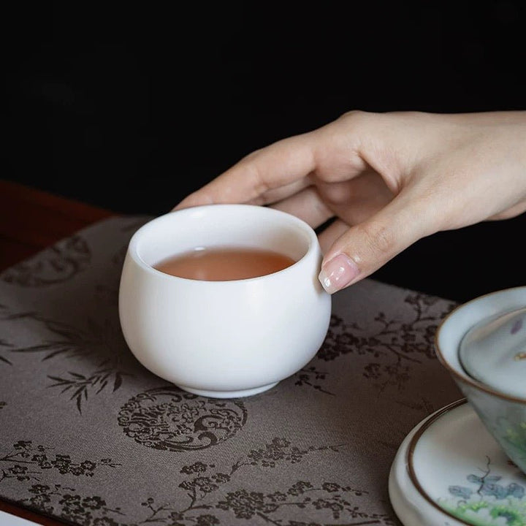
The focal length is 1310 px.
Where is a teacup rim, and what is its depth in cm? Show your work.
Pixel: (208, 206)
Opposite edges: (128, 250), (316, 237)
Size in the image = sqrt((316 - 128)**2 + (250 - 237)**2) = 188 px
Actual size ~ 6.6 cm
Depth = focal length * actual size / size in the image = 1310 * 6.6 / 188 = 46.0 cm
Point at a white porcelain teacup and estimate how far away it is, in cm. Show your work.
Pixel: (224, 311)
Opposite edges: (119, 301), (329, 302)
Size in the image = sqrt((329 - 119)**2 + (302 - 301)**2) = 210 px
Actual size ~ 7.0 cm
Depth = focal length * actual size / size in the image = 1310 * 7.0 / 210 = 43.7 cm
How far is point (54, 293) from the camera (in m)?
0.534
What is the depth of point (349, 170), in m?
0.519
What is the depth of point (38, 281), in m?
0.543
